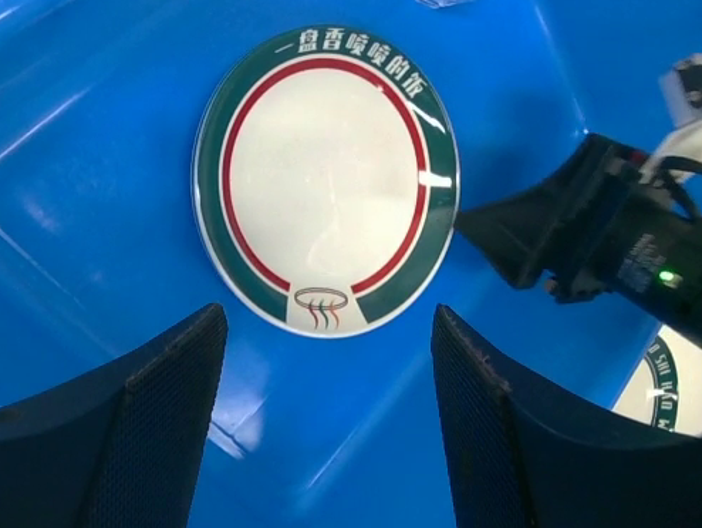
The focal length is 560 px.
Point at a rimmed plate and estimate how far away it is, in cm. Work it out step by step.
Pixel: (327, 161)
Endpoints: (326, 26), (326, 336)
Span in the image = 336 − 26 = 310 px
Actual span ≈ 20.2 cm
Distance = focal length × actual span ÷ span in the image = 560 × 20.2 ÷ 310 = 36.5 cm
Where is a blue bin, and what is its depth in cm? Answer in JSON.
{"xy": [58, 69], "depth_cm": 27.8}
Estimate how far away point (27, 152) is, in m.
0.286
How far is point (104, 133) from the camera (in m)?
0.307
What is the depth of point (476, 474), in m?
0.096
